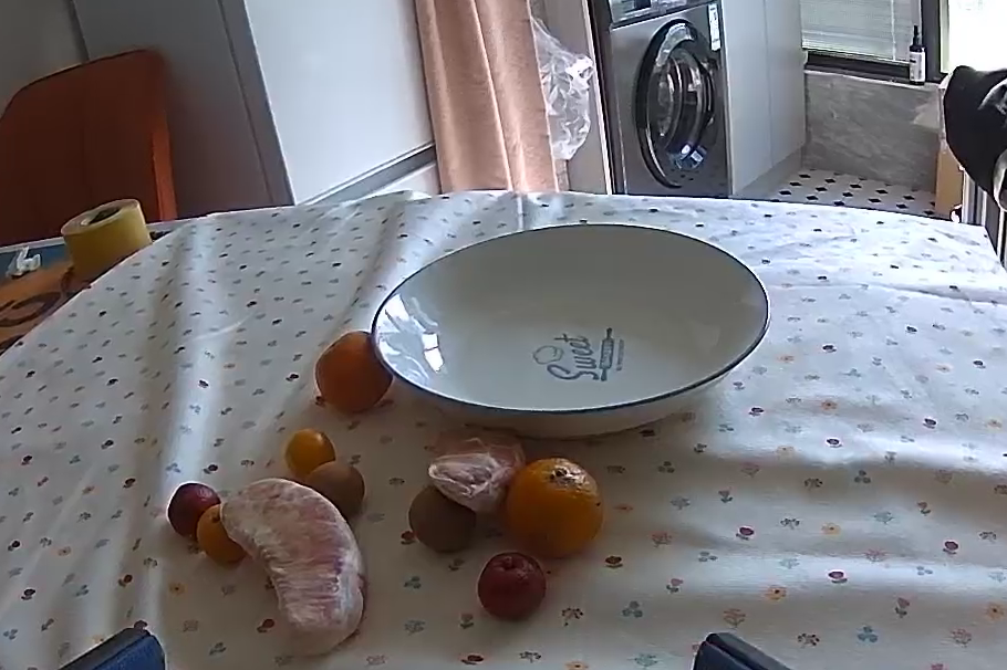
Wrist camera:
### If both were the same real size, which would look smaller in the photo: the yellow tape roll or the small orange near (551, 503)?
The yellow tape roll

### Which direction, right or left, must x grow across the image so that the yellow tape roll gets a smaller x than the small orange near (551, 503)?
Right

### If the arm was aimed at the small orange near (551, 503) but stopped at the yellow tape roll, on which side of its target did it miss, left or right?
Left

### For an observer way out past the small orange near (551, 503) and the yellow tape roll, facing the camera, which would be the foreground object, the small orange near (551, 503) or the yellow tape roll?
The yellow tape roll

